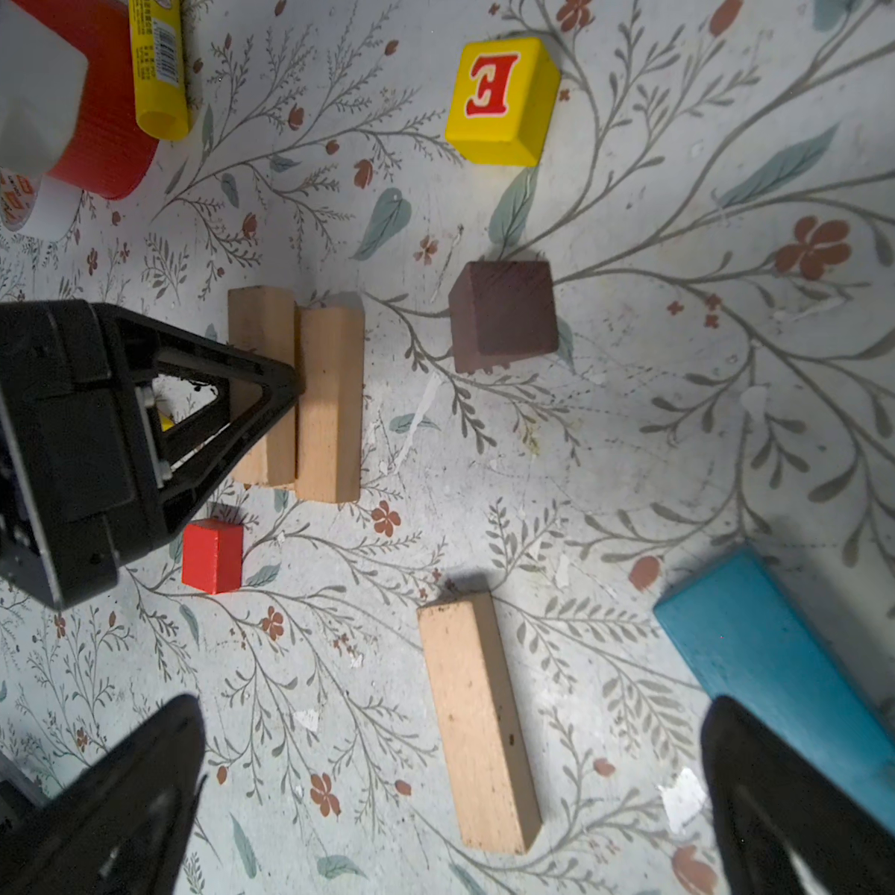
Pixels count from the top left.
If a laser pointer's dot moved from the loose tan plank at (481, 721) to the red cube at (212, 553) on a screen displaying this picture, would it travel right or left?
Left
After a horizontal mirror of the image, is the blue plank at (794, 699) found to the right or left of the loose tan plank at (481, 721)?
Left
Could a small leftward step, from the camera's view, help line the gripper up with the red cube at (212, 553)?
Yes
